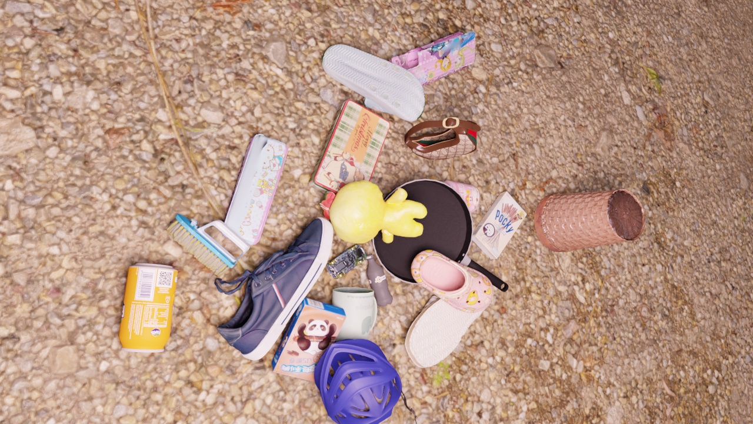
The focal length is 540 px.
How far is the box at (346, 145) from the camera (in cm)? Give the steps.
Opposite edges: (368, 108), (335, 192)
Actual size parallel to the image plane ≈ 18.9 cm
Apparent size = √((368 - 335)² + (192 - 108)²) = 90 px
Depth = focal length · actual size / apparent size = 540 · 18.9 / 90 = 113.4 cm
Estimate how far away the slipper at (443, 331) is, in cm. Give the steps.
Opposite edges: (413, 363), (481, 312)
Actual size parallel to the image plane ≈ 18.7 cm
Apparent size = √((481 - 413)² + (363 - 312)²) = 85 px
Depth = focal length · actual size / apparent size = 540 · 18.7 / 85 = 118.8 cm
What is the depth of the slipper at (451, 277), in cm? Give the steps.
Opposite edges: (412, 262), (490, 301)
Actual size parallel to the image plane ≈ 18.3 cm
Apparent size = √((490 - 412)² + (301 - 262)²) = 87 px
Depth = focal length · actual size / apparent size = 540 · 18.3 / 87 = 113.6 cm
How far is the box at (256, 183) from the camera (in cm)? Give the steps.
Opposite edges: (271, 138), (240, 237)
Actual size parallel to the image plane ≈ 19.9 cm
Apparent size = √((271 - 240)² + (237 - 138)²) = 104 px
Depth = focal length · actual size / apparent size = 540 · 19.9 / 104 = 103.3 cm
